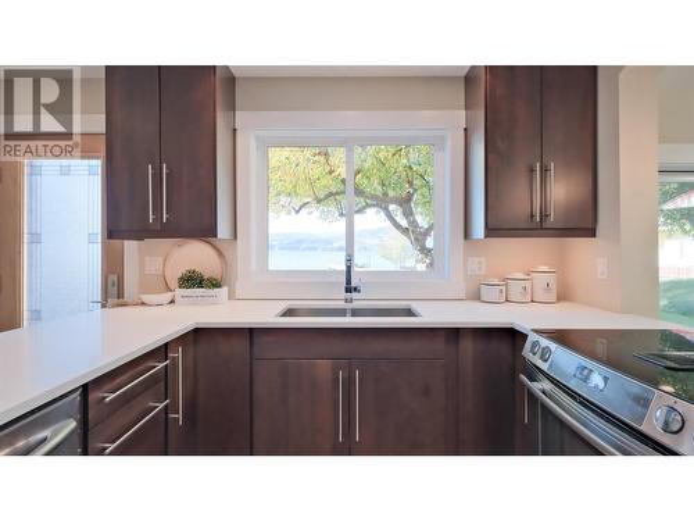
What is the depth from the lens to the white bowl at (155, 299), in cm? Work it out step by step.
Edge pixels: (140, 301), (174, 297)
Real size across the line of sight ≈ 19.5 cm
Apparent size = √((174 - 140)² + (301 - 297)²) = 34 px
Focal length ≈ 400 px
Depth = focal length × real size / apparent size = 400 × 19.5 / 34 = 229.4 cm
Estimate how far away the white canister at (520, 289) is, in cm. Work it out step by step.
Edge pixels: (519, 273), (519, 303)
Real size across the line of sight ≈ 17.4 cm
Apparent size = 303 - 273 = 30 px
Depth = focal length × real size / apparent size = 400 × 17.4 / 30 = 232.0 cm
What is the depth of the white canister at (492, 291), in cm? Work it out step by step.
Edge pixels: (478, 291), (506, 291)
Real size across the line of sight ≈ 15.9 cm
Apparent size = 506 - 478 = 28 px
Depth = focal length × real size / apparent size = 400 × 15.9 / 28 = 227.1 cm
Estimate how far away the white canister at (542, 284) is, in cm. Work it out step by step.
Edge pixels: (543, 265), (543, 303)
Real size across the line of sight ≈ 21.9 cm
Apparent size = 303 - 265 = 38 px
Depth = focal length × real size / apparent size = 400 × 21.9 / 38 = 230.5 cm
